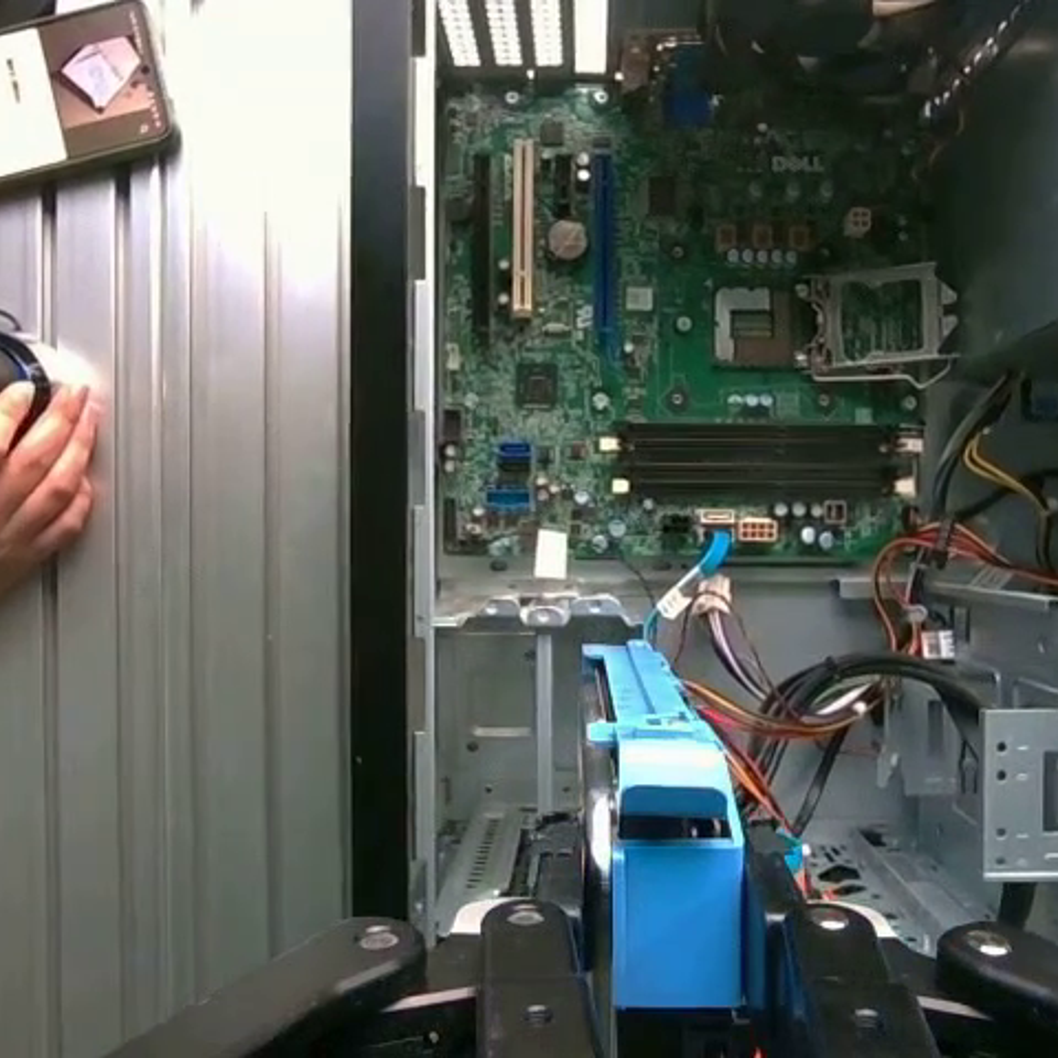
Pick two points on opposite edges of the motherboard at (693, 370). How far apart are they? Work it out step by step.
Real size ~ 23.5 cm
Edges: (691, 557), (697, 90)
Size in pixels = sqrt((697 - 691)**2 + (557 - 90)**2) = 467 px
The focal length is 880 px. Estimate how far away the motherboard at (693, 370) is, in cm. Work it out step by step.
Depth = focal length * real size / size in pixels = 880 * 23.5 / 467 = 44.3 cm
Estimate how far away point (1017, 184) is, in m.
0.36
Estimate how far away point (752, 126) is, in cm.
44.2
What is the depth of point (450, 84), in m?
0.44
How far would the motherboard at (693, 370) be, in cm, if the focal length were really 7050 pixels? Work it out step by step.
Depth = focal length * real size / size in pixels = 7050 * 23.5 / 467 = 354.8 cm
